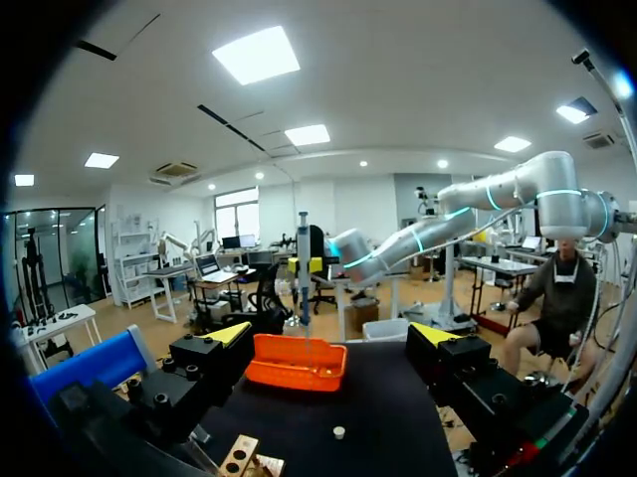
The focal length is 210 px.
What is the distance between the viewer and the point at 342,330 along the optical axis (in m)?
1.906

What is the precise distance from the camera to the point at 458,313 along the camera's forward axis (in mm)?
2072

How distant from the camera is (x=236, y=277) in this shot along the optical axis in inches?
82.55

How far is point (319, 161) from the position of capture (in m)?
3.954

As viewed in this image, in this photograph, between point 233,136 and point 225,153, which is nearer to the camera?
point 233,136

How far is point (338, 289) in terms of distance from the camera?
6.107ft

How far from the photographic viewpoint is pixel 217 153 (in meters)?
2.990

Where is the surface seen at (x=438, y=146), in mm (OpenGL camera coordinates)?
(2085, 1954, -3308)

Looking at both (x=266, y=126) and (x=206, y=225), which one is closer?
(x=266, y=126)

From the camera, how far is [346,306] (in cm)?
249.7

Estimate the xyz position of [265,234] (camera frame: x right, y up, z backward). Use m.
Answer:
(-1.750, 0.402, -5.615)

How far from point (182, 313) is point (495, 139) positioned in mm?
6061

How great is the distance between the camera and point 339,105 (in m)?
2.119

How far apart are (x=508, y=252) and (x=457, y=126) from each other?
2.330 m

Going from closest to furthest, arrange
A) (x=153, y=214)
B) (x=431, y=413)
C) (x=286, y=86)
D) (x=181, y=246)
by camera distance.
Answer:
(x=431, y=413) → (x=286, y=86) → (x=181, y=246) → (x=153, y=214)

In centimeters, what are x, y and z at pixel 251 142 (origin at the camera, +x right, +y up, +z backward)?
(-121.9, 166.6, -285.6)

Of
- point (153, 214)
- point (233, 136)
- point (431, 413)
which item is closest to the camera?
point (431, 413)

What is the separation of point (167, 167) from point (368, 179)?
4.632m

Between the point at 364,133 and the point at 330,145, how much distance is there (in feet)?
2.307

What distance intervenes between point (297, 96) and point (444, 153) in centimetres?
298.2

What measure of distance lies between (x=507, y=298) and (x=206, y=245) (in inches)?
284.77

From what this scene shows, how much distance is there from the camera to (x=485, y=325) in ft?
5.952

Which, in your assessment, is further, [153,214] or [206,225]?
[206,225]
